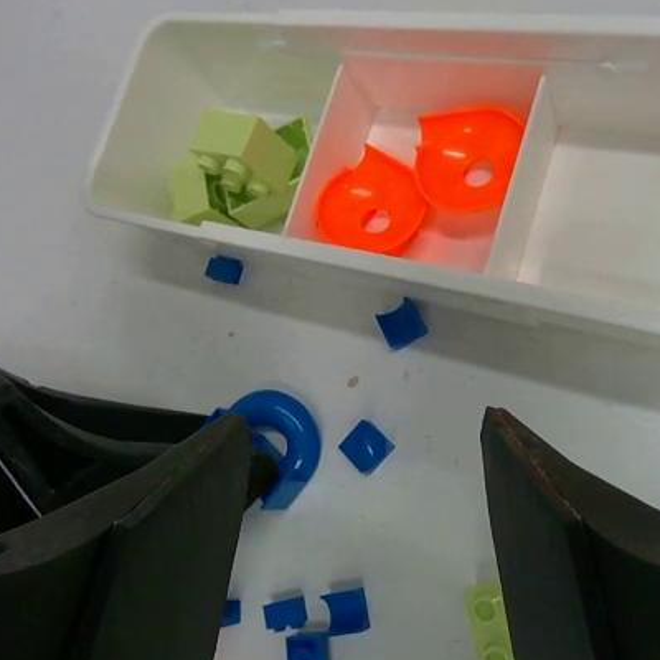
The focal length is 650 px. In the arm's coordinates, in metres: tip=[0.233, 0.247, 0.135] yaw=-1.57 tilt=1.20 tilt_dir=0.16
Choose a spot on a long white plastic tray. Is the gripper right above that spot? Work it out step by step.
Long white plastic tray: at (632, 317)
Where the gripper would land: (493, 470)
Offset right in the picture ≈ 0.058 m
Offset up in the picture ≈ 0.034 m
Picture right, in the arm's axes = (cos(yaw), sin(yaw)) = (cos(-1.57), sin(-1.57)) = (0.001, -1.000)
Picture up, in the arm's axes = (-sin(yaw), cos(yaw)) = (1.000, 0.001)
Move = offset right × picture right + offset up × picture up = 0.058 × (0.001, -1.000) + 0.034 × (1.000, 0.001) = (0.034, -0.058) m
New position = tip + move = (0.233, 0.247) + (0.034, -0.058) = (0.267, 0.189) m
Length of the move = √(0.034² + (-0.058)²) = 0.067 m
Lined up (within 0.02 m)? 0.067 ≥ 0.02, so no
